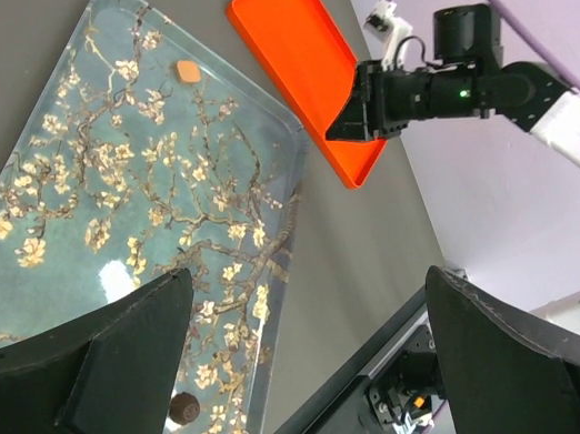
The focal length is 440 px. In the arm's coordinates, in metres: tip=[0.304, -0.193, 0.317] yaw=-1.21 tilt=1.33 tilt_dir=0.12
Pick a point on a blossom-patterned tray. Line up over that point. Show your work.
Blossom-patterned tray: pixel (141, 173)
Where the gripper would land: (56, 338)
Offset right in the image ≈ 0.047 m
Offset up in the image ≈ 0.163 m
Image right, in the arm's axes = (cos(yaw), sin(yaw)) = (cos(-1.21), sin(-1.21)) = (0.353, -0.936)
Image up, in the arm's axes = (-sin(yaw), cos(yaw)) = (0.936, 0.353)
Move = offset right × image right + offset up × image up = 0.047 × (0.353, -0.936) + 0.163 × (0.936, 0.353) = (0.169, 0.014) m
Target = tip + move = (0.304, -0.193) + (0.169, 0.014) = (0.473, -0.179) m
Distance to move = √(0.169² + 0.014²) = 0.170 m
Already lined up (within 0.02 m)? 0.170 ≥ 0.02, so no
